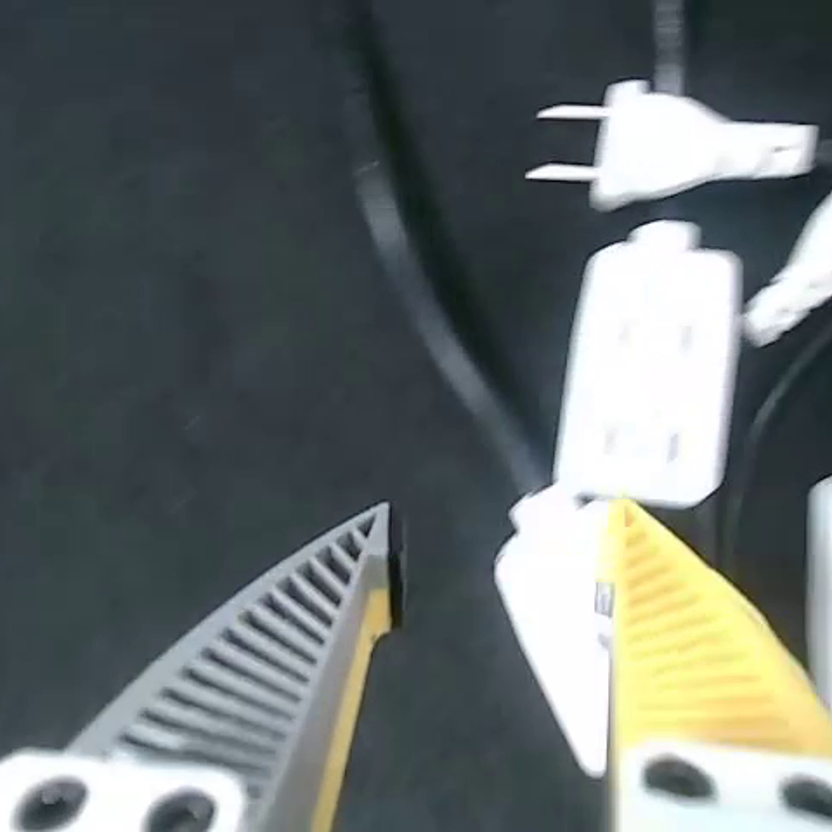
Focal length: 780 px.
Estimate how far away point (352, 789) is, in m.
0.19
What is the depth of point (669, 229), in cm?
16.5
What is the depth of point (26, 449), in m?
0.19
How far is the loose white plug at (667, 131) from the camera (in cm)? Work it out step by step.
True size ~ 2.2 cm
Endpoints: (660, 91), (678, 192)
Size in the image = sqrt((678 - 660)**2 + (192 - 91)**2) = 103 px
Depth = focal length * true size / size in the image = 780 * 2.2 / 103 = 16.7 cm
